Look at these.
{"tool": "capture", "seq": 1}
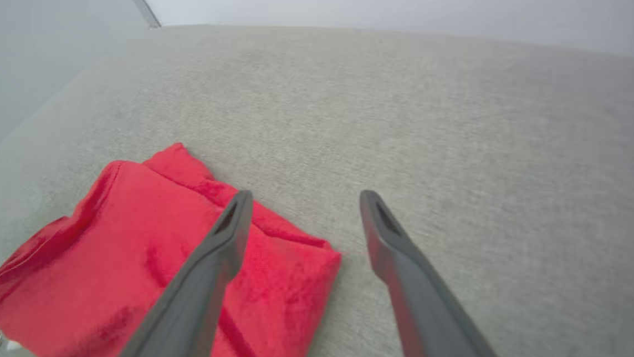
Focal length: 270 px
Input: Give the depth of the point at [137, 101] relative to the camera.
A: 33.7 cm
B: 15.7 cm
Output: A
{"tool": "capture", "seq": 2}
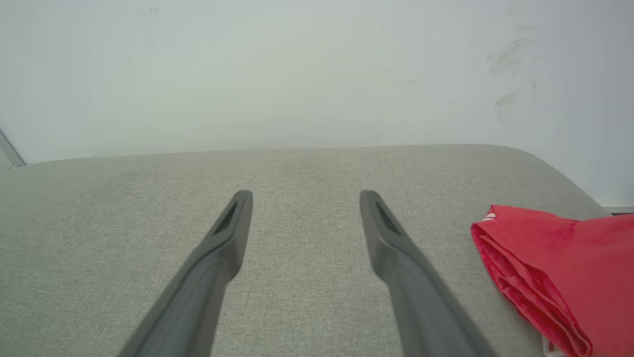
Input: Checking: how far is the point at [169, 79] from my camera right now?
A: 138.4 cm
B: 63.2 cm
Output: B
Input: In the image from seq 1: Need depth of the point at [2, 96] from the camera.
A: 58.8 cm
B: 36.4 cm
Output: A
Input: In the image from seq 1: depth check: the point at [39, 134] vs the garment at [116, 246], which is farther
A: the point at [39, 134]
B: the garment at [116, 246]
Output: A
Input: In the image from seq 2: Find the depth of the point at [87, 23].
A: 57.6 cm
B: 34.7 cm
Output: A
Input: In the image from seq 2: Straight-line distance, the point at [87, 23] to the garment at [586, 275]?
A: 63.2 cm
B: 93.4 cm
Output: B
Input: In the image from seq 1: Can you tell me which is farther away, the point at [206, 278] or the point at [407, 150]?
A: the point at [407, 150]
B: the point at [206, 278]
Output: A
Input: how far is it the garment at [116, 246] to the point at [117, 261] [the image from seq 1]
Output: 1.3 cm
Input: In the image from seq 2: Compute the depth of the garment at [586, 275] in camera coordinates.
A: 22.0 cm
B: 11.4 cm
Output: A
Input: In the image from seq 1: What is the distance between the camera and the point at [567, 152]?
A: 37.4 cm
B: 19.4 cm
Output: B
